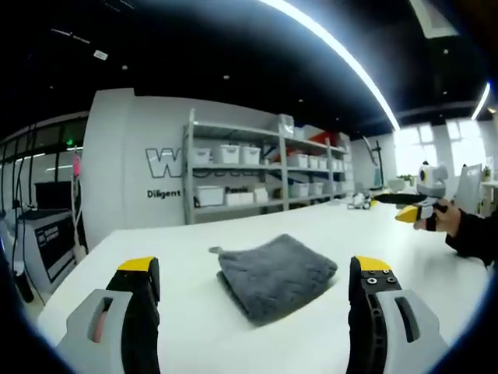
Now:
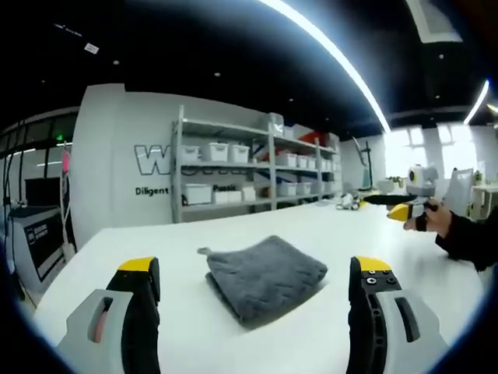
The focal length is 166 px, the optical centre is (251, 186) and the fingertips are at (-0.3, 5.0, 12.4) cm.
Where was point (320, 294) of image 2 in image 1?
[330, 291]
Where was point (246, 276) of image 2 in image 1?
[256, 273]
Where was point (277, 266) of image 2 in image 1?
[287, 263]
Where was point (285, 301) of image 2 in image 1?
[294, 298]
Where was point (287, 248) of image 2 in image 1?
[297, 246]
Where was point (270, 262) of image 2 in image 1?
[280, 260]
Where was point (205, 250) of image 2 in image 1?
[217, 249]
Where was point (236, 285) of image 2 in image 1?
[246, 282]
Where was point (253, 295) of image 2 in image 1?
[262, 292]
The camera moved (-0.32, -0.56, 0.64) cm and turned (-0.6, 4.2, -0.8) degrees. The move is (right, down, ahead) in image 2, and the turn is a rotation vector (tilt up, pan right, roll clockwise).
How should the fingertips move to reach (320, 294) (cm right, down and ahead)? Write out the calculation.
Same point in image 1: (330, 291)
Lens distortion: too large to triangulate
Estimated depth: about 23.4 cm
Right of the camera: about 12.5 cm
Down from the camera: about 19.4 cm
Offset = (right, down, depth) - fingertips = (12.5, 19.4, 23.4) - (-0.3, 5.0, 12.4) = (12.8, 14.4, 11.0) cm
Between the fingers? no
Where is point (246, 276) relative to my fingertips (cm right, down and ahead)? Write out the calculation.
Same point in image 1: (256, 273)
Lens distortion: too large to triangulate
Estimated depth: about 24.6 cm
Right of the camera: about -0.9 cm
Down from the camera: about 14.8 cm
Offset = (right, down, depth) - fingertips = (-0.9, 14.8, 24.6) - (-0.3, 5.0, 12.4) = (-0.6, 9.8, 12.2) cm
Between the fingers? no
